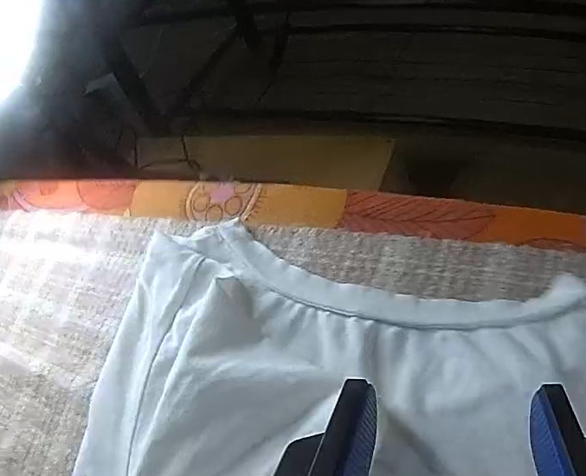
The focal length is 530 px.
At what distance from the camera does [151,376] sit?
244 mm

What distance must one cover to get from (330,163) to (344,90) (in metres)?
0.262

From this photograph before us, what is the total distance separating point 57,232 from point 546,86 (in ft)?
2.158

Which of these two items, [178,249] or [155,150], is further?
[155,150]

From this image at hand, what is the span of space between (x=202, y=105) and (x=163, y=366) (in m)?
0.726

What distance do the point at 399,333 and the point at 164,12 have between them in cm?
70.0

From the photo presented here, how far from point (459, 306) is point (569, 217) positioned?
0.069 meters

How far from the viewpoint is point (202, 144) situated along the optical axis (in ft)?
2.284

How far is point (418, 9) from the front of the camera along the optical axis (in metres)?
0.553

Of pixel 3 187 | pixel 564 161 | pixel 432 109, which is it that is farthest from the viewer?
pixel 432 109

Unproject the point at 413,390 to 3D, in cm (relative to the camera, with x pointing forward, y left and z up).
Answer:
(19.3, -4.4, -5.8)

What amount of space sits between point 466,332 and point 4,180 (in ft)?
1.471

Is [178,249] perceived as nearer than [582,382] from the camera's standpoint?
No

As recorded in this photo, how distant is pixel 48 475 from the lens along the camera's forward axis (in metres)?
0.236

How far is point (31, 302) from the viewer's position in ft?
1.072

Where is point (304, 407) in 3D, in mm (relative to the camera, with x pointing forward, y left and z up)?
(206, -3, -67)

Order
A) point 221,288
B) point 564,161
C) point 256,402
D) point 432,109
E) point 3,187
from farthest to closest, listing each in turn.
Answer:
point 432,109
point 564,161
point 3,187
point 221,288
point 256,402

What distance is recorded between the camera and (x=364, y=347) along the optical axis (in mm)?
211

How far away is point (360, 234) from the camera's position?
0.254 m

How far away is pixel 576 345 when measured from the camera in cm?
17.4

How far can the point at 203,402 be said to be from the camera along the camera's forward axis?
0.225m

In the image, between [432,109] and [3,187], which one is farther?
[432,109]

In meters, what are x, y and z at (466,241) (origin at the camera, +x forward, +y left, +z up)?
(0.231, -0.077, -0.001)
